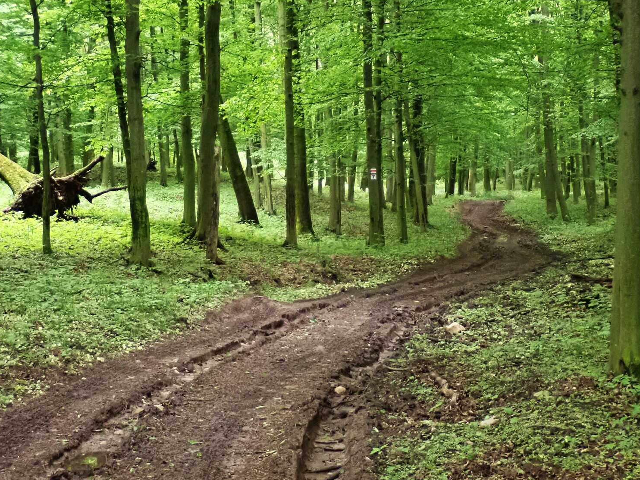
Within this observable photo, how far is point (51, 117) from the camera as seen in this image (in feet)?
75.0

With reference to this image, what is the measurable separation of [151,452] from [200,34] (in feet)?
43.5

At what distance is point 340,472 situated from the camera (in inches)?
226

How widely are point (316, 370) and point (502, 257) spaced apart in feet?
42.6

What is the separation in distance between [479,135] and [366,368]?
24699 mm

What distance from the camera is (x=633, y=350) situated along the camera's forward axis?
6591 millimetres

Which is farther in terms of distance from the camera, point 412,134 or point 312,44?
point 412,134

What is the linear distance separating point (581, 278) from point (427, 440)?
830 centimetres

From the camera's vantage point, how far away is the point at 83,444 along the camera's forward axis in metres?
6.06

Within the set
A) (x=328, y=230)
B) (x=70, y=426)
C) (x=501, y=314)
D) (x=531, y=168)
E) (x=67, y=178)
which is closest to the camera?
(x=70, y=426)

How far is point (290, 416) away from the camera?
6.85 meters

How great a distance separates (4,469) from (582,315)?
8973mm

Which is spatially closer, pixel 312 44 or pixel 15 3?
pixel 15 3

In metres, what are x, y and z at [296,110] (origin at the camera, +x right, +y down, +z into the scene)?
(-0.87, -4.68, 19.80)

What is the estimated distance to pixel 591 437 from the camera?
18.1ft

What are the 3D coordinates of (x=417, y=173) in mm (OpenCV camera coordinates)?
(4341, -2986, 24552)

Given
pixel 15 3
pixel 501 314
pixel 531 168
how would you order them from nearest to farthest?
pixel 501 314, pixel 15 3, pixel 531 168

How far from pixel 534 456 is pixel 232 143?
17032 mm

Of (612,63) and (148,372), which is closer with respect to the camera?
(148,372)

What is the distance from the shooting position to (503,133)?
31292mm

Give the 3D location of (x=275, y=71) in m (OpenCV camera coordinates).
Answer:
(-1.56, -5.86, 18.97)

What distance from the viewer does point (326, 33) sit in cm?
1857

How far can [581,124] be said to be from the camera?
26.2 m
